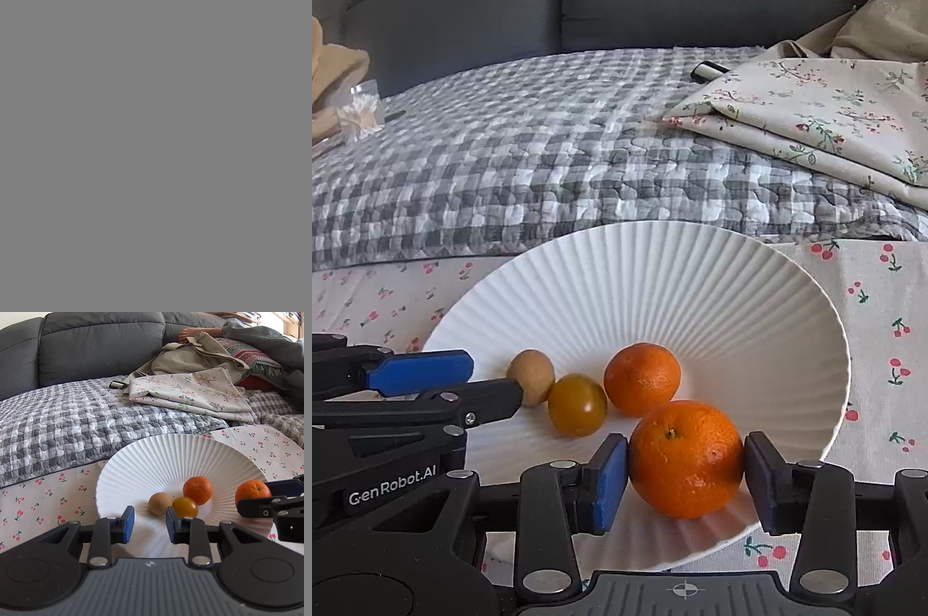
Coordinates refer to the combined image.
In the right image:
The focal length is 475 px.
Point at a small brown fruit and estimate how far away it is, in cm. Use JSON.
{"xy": [531, 376], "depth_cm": 21.7}
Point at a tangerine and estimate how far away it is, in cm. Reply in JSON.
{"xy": [643, 377], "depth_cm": 21.3}
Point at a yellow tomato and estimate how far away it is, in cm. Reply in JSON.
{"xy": [577, 404], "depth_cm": 21.3}
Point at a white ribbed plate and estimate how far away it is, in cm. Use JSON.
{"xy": [686, 285], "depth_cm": 27.0}
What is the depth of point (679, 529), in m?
0.16
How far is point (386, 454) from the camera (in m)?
0.11
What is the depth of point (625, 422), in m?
0.23
